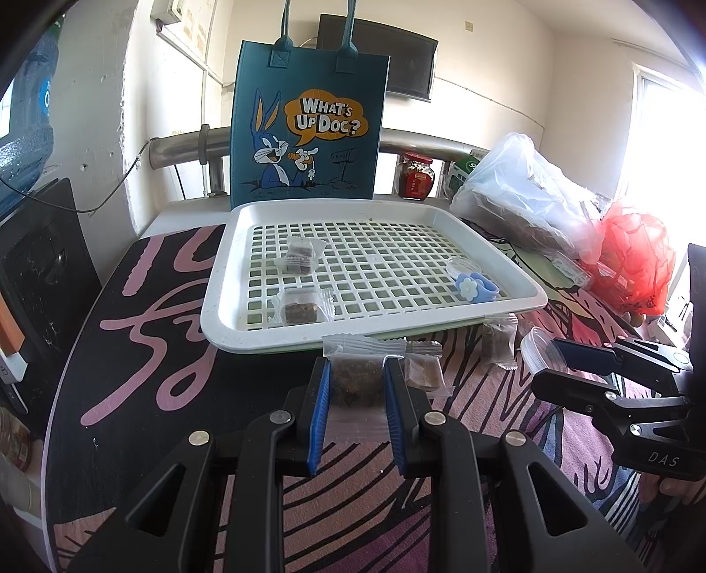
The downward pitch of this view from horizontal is 35 deg.
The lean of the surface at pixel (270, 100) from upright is 3 deg.
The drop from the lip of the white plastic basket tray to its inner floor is 2.7 cm.
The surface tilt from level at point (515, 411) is 0 deg.
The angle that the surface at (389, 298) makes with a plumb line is 87 deg.
